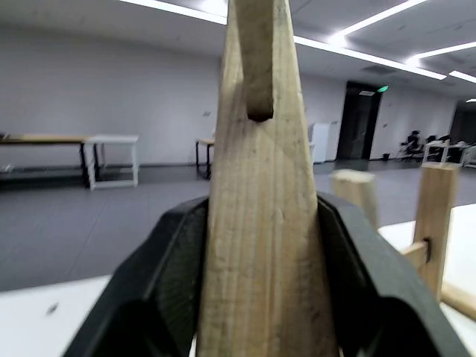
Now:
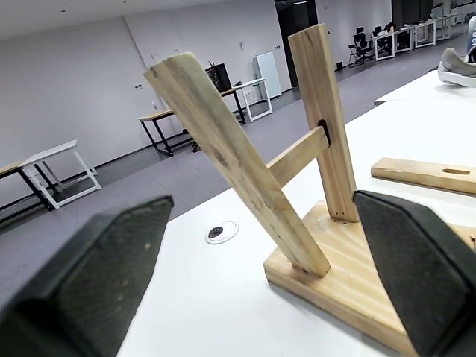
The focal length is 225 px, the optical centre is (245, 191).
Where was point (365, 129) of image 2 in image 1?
hidden
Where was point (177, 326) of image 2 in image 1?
out of view
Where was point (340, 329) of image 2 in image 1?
out of view
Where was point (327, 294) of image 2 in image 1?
out of view
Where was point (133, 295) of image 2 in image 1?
on the gripper
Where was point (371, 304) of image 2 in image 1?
out of view
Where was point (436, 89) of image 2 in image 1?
out of view
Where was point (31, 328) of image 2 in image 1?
on the gripper
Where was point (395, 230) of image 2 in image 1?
on the gripper
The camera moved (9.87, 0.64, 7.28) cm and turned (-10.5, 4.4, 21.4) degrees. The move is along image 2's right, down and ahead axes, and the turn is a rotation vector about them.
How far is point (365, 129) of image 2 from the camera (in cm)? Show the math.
In image 1: hidden, so can't triangulate
Estimated depth ≈ 58.4 cm
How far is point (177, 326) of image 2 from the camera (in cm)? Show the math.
In image 1: out of view, so can't triangulate
Estimated depth ≈ 24.9 cm
